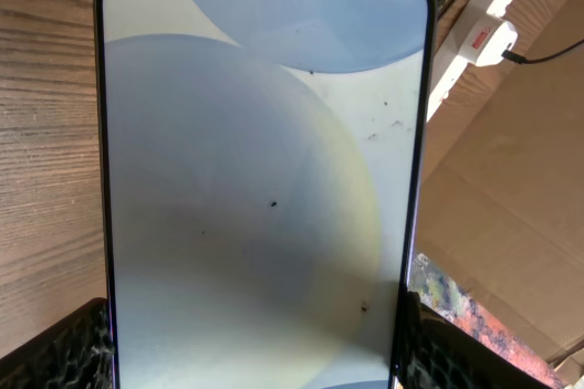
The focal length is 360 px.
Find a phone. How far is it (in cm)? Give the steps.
Position in the image: (263, 84)
Opposite edges: (103, 190), (417, 190)
Size in pixels = 417 − 103 = 314 px
Physical size ≈ 7.2 cm
Depth = focal length × physical size / size in pixels = 360 × 7.2 / 314 = 8.3 cm
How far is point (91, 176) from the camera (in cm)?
23.2
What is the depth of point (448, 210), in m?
0.90
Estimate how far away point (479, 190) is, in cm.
84.0
